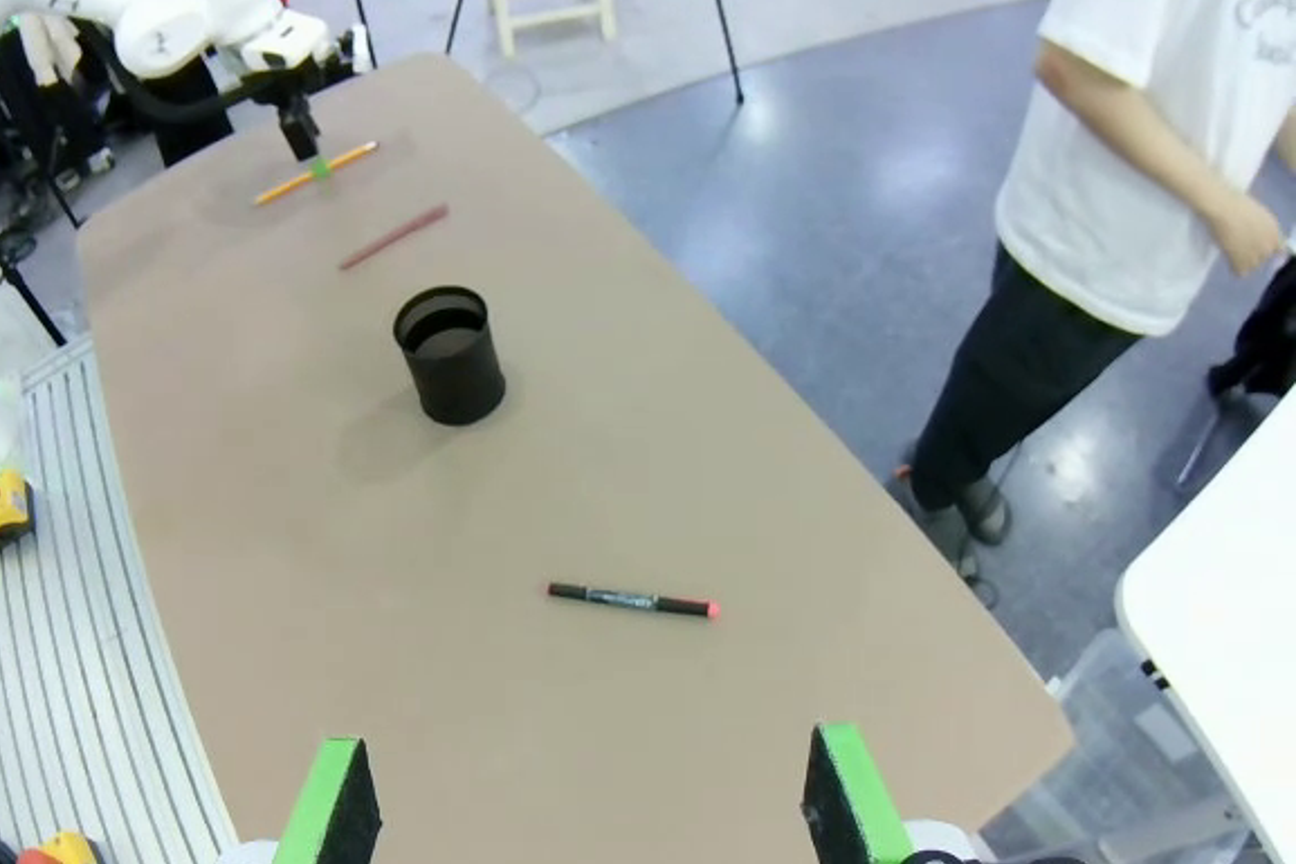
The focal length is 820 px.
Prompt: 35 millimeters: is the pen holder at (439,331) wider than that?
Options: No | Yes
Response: Yes

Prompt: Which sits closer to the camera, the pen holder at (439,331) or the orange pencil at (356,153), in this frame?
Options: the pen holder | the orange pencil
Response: the pen holder

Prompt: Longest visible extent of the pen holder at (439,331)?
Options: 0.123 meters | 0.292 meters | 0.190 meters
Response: 0.123 meters

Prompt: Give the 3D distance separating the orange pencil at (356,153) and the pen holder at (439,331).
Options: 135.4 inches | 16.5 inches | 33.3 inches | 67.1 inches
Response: 16.5 inches

